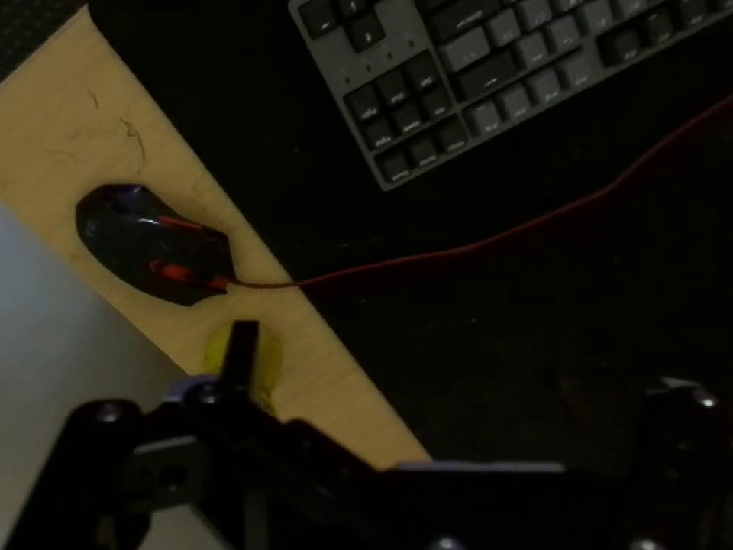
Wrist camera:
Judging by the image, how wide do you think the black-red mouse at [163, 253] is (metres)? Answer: 0.059 metres
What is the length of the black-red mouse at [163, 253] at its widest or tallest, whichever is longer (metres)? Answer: 0.116 metres
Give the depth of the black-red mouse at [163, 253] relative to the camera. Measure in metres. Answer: 0.379 metres
